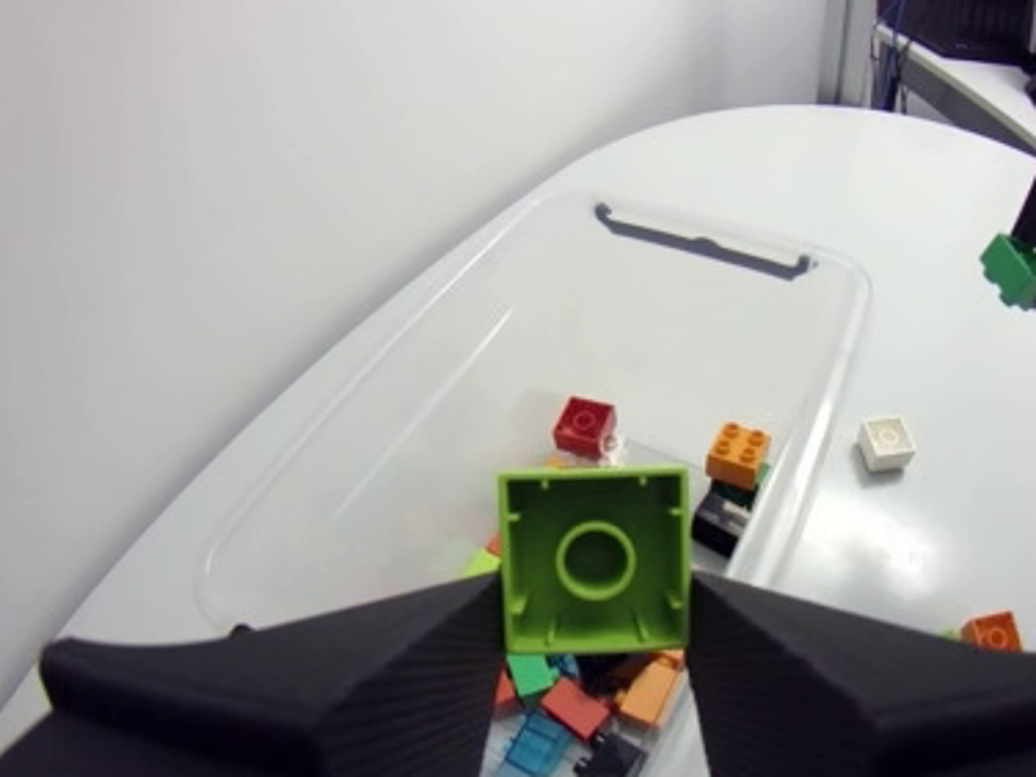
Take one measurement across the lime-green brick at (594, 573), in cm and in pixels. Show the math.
Physical size ≈ 3.2 cm
Edge pixels: (590, 470), (598, 651)
Apparent size = √((598 − 590)² + (651 − 470)²) = 181 px
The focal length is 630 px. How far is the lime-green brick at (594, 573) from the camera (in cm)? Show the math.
Distance from the camera = focal length × physical size / apparent size = 630 × 3.2 / 181 = 11.1 cm
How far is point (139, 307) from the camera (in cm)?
36.5
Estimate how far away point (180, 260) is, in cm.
38.1
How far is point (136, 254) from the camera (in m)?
0.347
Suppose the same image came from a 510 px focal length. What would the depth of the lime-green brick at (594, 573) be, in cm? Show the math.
Distance from the camera = focal length × physical size / apparent size = 510 × 3.2 / 181 = 9.0 cm
